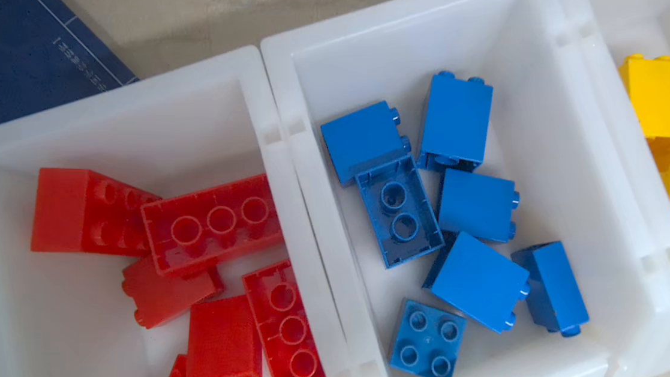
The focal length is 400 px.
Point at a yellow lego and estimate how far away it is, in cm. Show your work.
Position in the image: (655, 79)
Opposite edges: (654, 59), (654, 137)
Span in pixels = 137 - 59 = 78 px
Physical span: about 3.8 cm
Distance = focal length * physical span / span in pixels = 400 * 3.8 / 78 = 19.5 cm
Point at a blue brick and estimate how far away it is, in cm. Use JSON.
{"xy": [555, 299], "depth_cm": 19.3}
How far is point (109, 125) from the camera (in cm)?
15.5
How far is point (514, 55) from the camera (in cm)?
18.7
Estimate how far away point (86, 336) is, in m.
0.172
